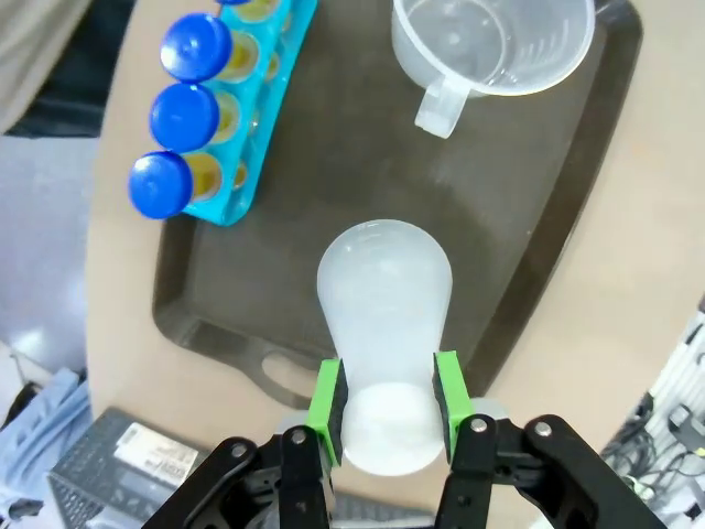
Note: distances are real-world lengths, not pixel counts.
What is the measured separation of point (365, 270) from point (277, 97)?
14.3 cm

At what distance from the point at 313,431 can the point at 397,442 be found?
0.111ft

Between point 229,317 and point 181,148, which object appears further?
point 229,317

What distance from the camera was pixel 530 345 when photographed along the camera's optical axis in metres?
0.331

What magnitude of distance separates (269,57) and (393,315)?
0.529 ft

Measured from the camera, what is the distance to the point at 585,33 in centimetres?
13.8

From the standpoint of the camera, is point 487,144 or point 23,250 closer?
point 487,144

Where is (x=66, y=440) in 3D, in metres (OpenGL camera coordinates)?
(-1.040, -0.609, -1.075)

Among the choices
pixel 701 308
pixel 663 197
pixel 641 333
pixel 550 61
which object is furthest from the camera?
pixel 701 308

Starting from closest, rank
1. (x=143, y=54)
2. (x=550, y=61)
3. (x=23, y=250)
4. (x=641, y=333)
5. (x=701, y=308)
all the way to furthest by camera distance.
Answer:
(x=550, y=61) → (x=143, y=54) → (x=641, y=333) → (x=701, y=308) → (x=23, y=250)

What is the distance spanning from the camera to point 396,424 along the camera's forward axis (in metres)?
0.124

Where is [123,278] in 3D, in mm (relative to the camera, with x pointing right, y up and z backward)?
(-213, -7, -326)

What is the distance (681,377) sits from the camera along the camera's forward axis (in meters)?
0.501

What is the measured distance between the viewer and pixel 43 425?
3.351 feet

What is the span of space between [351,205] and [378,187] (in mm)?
23

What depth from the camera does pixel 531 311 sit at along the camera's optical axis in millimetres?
283

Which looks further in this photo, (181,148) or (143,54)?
(143,54)

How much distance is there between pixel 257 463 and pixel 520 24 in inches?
11.44

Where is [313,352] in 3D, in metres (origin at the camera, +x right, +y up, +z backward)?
(-0.037, -0.070, -0.338)

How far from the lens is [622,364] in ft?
1.104

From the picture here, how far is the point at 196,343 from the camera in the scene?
31.9 centimetres

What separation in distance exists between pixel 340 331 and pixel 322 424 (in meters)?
0.072

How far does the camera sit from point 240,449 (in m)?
0.097
